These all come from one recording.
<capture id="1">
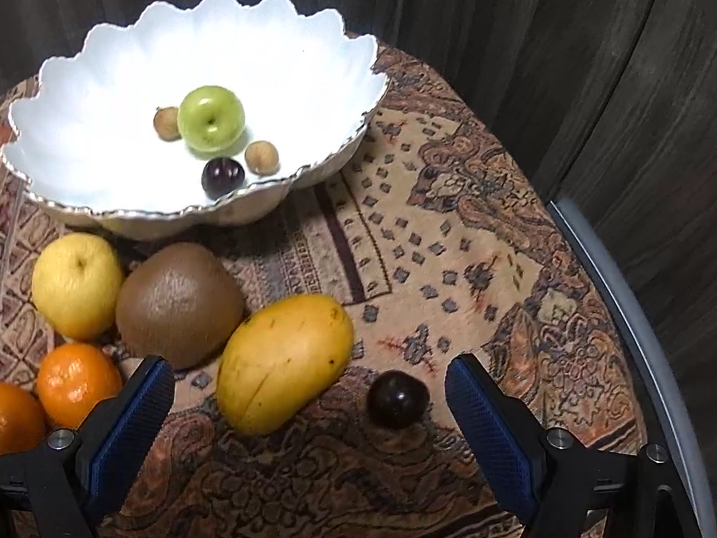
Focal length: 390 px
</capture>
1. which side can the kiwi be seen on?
Left
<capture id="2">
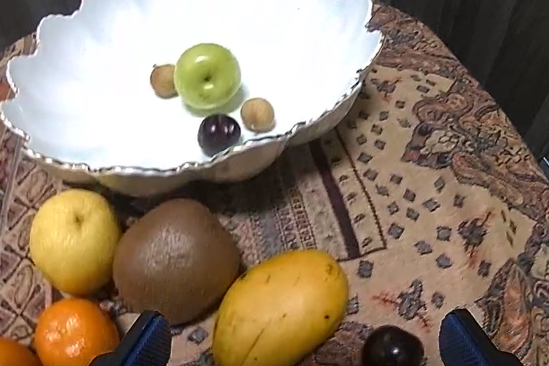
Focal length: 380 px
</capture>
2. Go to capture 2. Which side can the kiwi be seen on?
Left
